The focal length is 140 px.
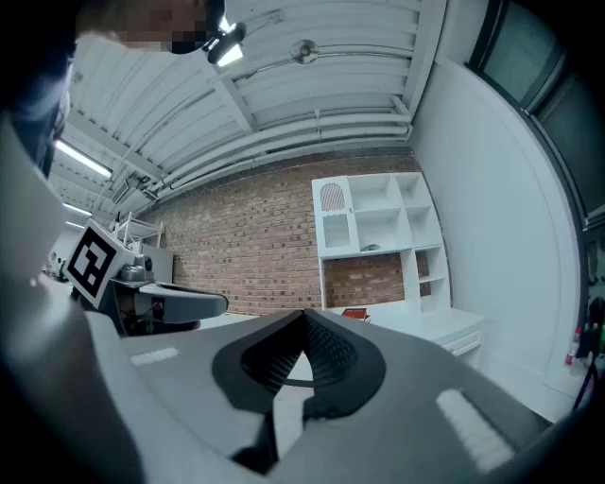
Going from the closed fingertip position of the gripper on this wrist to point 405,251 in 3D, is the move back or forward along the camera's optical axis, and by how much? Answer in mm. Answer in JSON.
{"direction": "forward", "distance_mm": 894}

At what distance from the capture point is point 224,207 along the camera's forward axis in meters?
1.665

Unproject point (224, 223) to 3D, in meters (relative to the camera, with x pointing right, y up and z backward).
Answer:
(-0.991, 0.201, -1.610)

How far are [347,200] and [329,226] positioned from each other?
0.796ft

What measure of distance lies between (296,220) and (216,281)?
45.54 inches

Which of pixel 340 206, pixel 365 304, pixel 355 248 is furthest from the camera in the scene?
pixel 365 304

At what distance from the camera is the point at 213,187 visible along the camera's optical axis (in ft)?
5.918

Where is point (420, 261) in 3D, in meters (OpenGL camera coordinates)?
(1.049, -0.196, -1.093)

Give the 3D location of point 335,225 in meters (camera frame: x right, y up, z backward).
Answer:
(0.220, 0.107, -1.036)

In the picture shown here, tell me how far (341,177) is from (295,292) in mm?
1091

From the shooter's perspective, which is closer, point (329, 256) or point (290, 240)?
point (329, 256)

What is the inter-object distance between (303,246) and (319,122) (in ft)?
3.961

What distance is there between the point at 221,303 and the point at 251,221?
1501 mm

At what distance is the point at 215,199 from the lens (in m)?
1.736

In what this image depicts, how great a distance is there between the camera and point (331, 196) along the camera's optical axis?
1084 millimetres

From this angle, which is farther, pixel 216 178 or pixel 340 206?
pixel 216 178

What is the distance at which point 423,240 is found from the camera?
104.4 cm

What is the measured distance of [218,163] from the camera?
150.7 cm

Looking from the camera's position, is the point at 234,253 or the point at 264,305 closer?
the point at 264,305

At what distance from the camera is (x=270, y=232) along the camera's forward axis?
4.778 feet

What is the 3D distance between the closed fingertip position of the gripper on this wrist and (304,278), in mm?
1225

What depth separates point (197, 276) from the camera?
1.555 metres

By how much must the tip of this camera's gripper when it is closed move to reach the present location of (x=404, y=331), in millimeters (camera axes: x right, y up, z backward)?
(573, -472, -533)

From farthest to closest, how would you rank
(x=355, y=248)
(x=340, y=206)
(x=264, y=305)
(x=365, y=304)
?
(x=264, y=305) → (x=365, y=304) → (x=340, y=206) → (x=355, y=248)

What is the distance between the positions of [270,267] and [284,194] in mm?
802

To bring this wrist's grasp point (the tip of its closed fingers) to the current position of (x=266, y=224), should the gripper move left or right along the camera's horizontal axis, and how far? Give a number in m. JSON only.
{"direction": "left", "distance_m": 0.411}

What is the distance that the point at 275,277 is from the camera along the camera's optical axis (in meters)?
1.347
